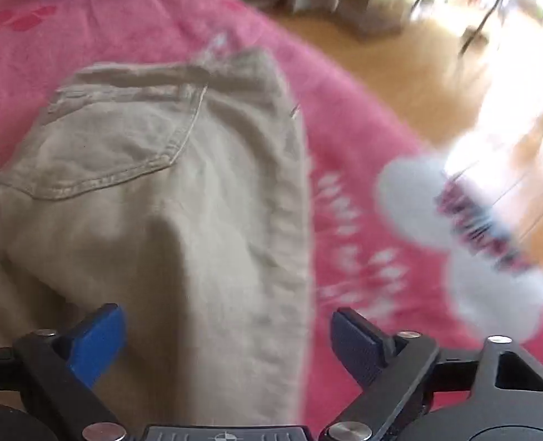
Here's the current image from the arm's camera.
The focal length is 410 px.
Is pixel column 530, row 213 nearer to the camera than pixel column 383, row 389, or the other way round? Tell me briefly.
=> Pixel column 383, row 389, it seems.
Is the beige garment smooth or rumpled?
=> Rumpled
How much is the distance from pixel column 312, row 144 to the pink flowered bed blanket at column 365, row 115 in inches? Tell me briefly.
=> Somewhere around 2.9 inches.
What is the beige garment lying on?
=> A pink patterned cloth
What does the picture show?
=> A beige garment with a stitched pocket lies on a pink patterned cloth, with dark gripper parts along the bottom edge and a shiny brown floor at the upper right.
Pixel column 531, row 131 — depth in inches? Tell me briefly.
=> 51.8 inches.
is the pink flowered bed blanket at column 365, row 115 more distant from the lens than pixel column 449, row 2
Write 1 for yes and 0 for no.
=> 0
